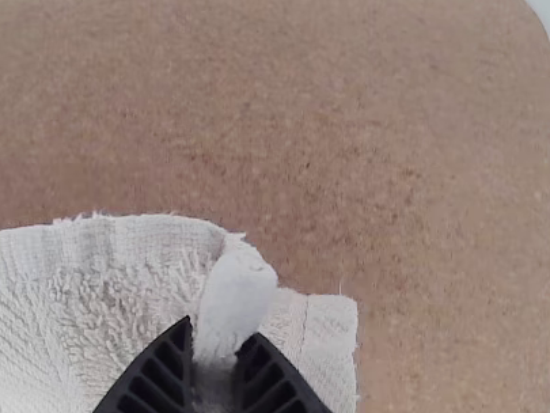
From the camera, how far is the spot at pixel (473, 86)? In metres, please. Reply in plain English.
The estimated depth of the spot at pixel (473, 86) from the camera is 0.27 m.
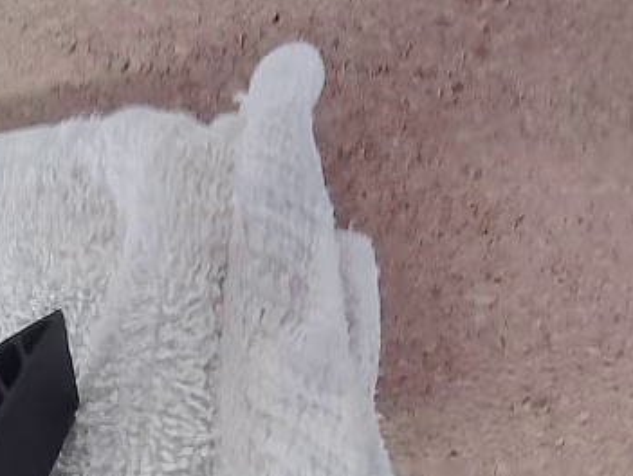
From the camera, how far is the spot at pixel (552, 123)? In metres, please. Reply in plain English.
The estimated depth of the spot at pixel (552, 123) from the camera is 0.16 m.
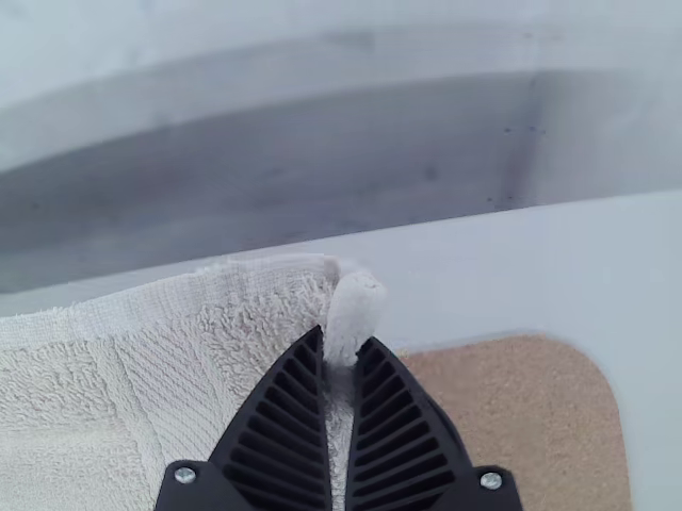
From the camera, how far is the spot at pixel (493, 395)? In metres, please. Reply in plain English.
The estimated depth of the spot at pixel (493, 395) from the camera is 0.22 m.
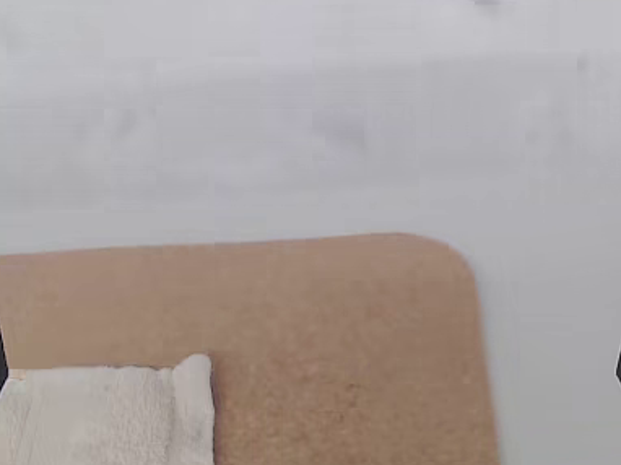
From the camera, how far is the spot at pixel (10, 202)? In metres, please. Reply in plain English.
The estimated depth of the spot at pixel (10, 202) from the camera is 0.87 m.
